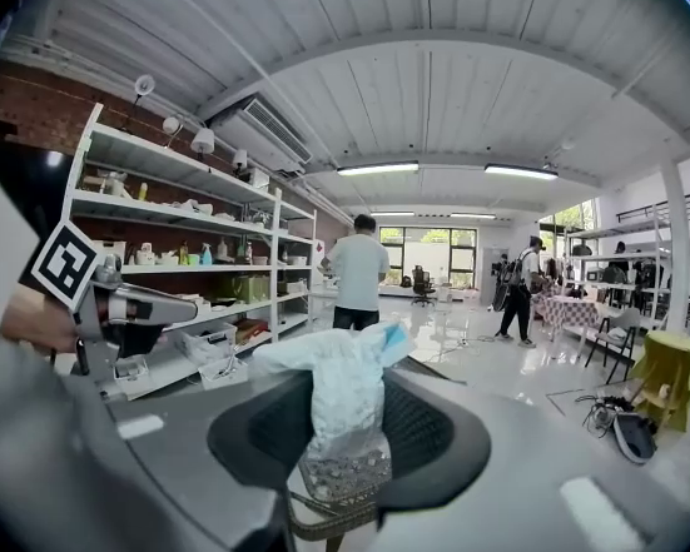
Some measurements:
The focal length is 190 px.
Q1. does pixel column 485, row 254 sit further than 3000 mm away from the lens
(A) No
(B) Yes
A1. B

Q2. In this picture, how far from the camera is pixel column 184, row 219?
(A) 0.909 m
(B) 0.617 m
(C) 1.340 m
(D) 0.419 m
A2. C

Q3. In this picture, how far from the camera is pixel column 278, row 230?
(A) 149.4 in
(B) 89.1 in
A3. B

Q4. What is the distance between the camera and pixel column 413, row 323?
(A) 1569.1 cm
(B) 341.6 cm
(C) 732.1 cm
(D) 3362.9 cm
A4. B

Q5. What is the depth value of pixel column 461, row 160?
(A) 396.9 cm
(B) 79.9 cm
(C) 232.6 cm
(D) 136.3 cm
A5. C

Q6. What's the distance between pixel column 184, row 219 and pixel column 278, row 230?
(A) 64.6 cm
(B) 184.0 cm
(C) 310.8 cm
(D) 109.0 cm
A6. D

